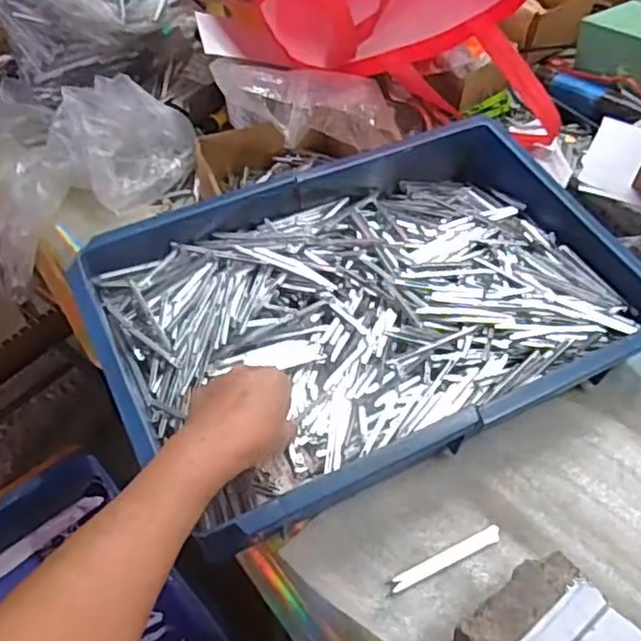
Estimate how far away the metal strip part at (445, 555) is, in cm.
47.5
